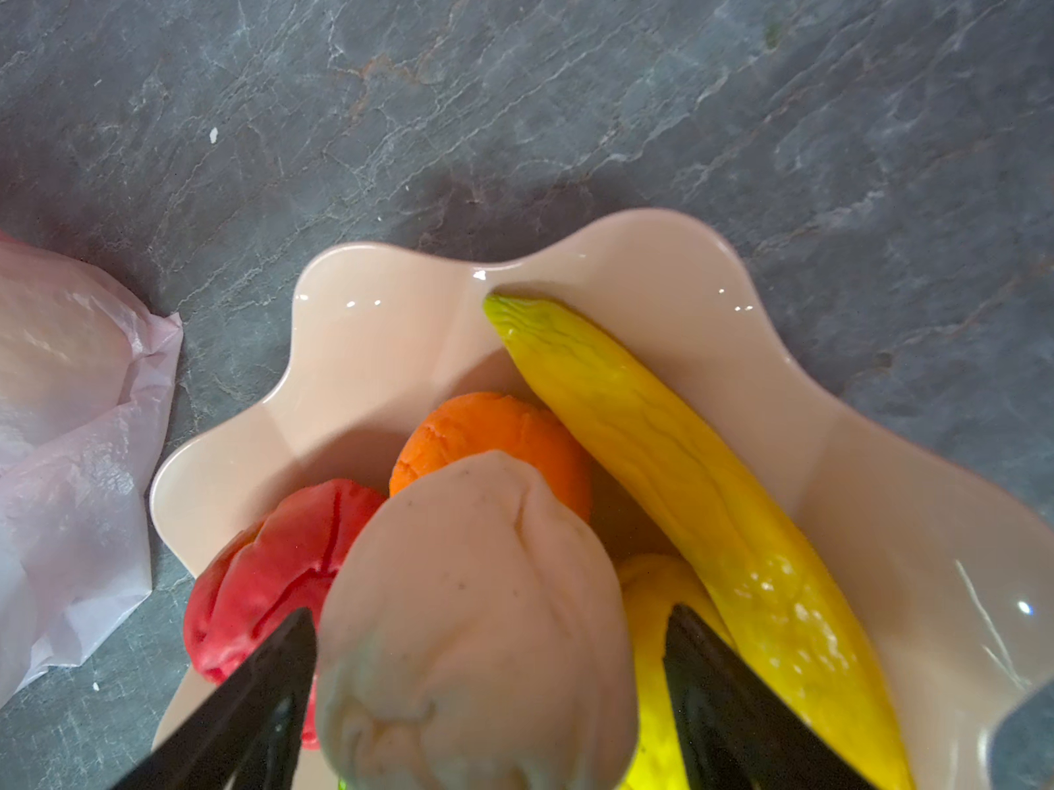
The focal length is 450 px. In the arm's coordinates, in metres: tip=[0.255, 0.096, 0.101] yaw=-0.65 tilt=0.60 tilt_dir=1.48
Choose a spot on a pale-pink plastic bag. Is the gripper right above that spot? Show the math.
Pale-pink plastic bag: pixel (19, 363)
Where the gripper would land: (478, 637)
Error right in the picture ≈ -0.218 m
Error up in the picture ≈ 0.062 m
Picture right, in the arm's axes = (cos(yaw), sin(yaw)) = (cos(-0.65), sin(-0.65)) = (0.796, -0.605)
Picture up, in the arm's axes = (-sin(yaw), cos(yaw)) = (0.605, 0.796)
Move = error right * picture right + error up * picture up = -0.218 * (0.796, -0.605) + 0.062 * (0.605, 0.796) = (-0.136, 0.181) m
Target = tip + move = (0.255, 0.096) + (-0.136, 0.181) = (0.119, 0.277) m
Distance to move = sqrt((-0.136)^2 + 0.181^2) = 0.226 m
Lined up (within 0.02 m)? 0.226 >= 0.02, so no
